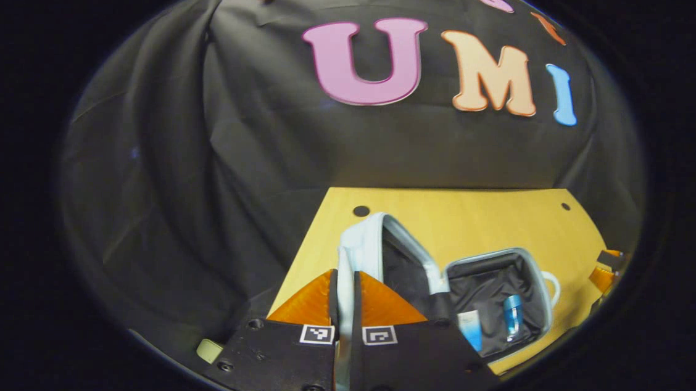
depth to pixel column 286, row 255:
35in
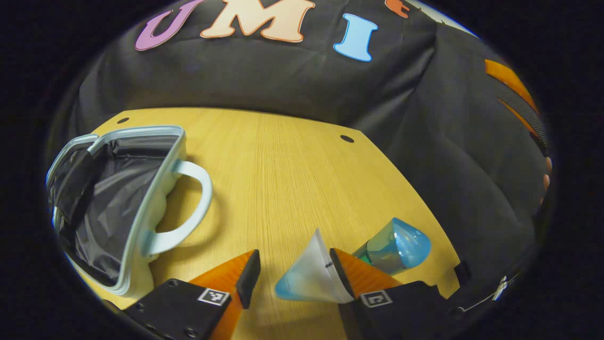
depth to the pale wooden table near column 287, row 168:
13in
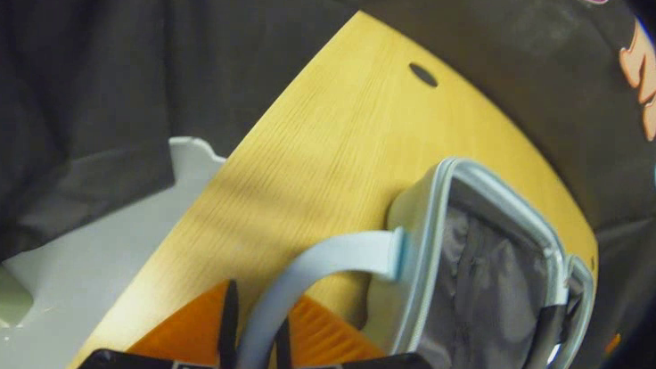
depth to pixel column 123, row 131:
21in
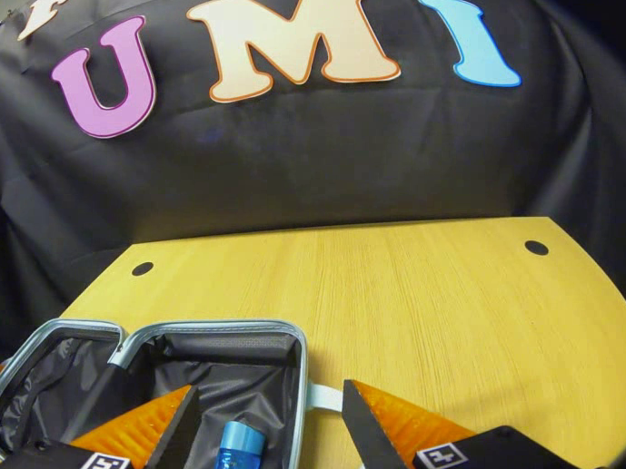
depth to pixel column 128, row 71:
17in
